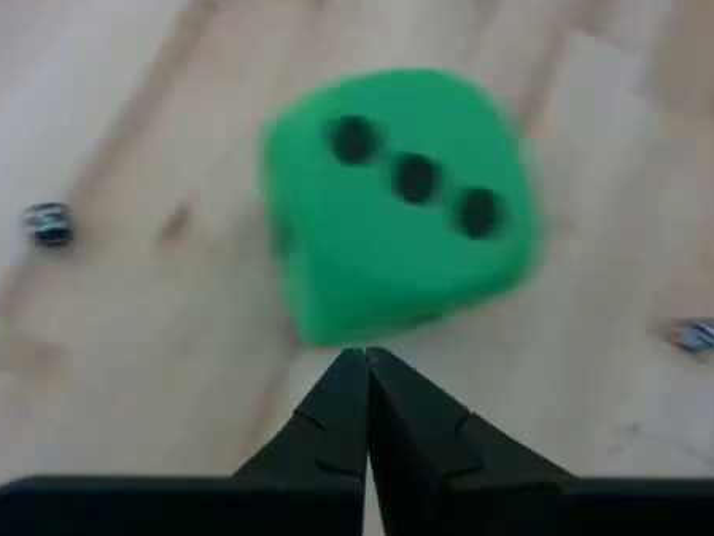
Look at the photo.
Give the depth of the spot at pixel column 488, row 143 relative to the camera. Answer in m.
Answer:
Its depth is about 0.162 m.
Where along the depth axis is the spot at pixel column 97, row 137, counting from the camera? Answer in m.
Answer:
Maybe 0.220 m.
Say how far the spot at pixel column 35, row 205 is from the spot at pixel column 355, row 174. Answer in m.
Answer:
0.146 m or so.
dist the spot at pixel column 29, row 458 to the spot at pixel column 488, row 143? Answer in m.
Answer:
I get 0.199 m.
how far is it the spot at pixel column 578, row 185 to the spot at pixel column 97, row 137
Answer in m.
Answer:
About 0.228 m, straight-line.
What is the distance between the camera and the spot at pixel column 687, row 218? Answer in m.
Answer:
It's about 0.271 m away.
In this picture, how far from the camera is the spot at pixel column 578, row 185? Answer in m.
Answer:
About 0.263 m from the camera.
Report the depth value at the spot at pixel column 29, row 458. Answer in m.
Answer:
Looks like 0.184 m.
